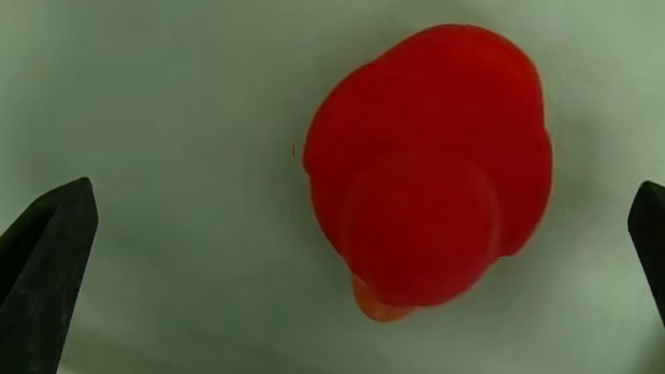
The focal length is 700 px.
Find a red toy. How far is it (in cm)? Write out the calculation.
Location: (433, 156)
Opposite edges: (319, 221), (542, 113)
Size in the image = √((542 − 319)² + (221 − 113)²) = 248 px
Physical size ≈ 4.4 cm
Depth = focal length × physical size / size in the image = 700 × 4.4 / 248 = 12.4 cm
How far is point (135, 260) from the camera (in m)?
0.16
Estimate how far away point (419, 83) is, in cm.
12.0
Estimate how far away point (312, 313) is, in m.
0.16
